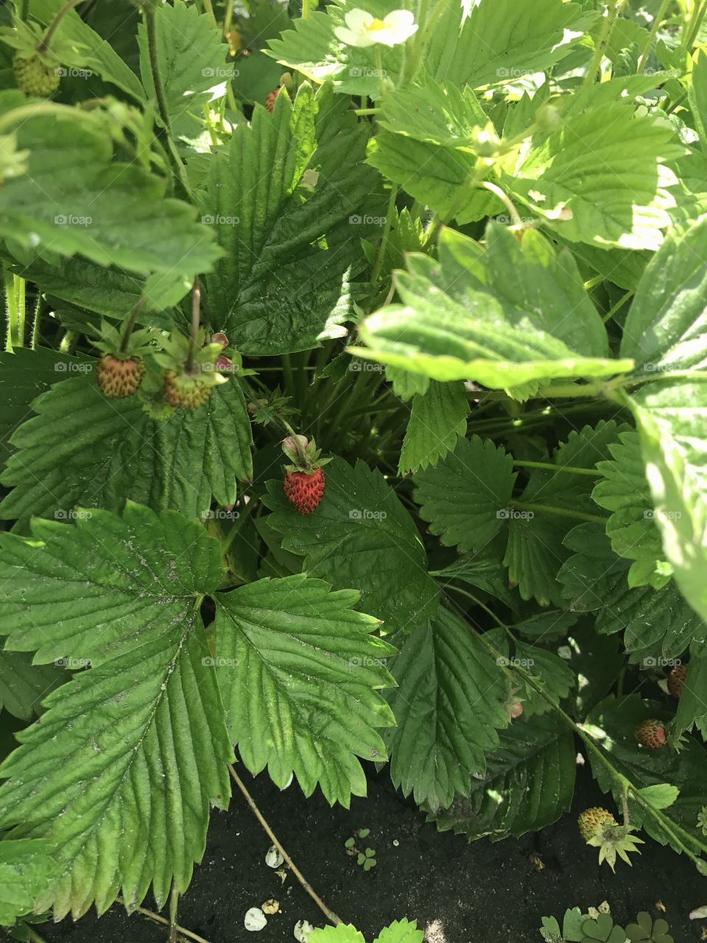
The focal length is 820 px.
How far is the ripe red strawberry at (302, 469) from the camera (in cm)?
22.4
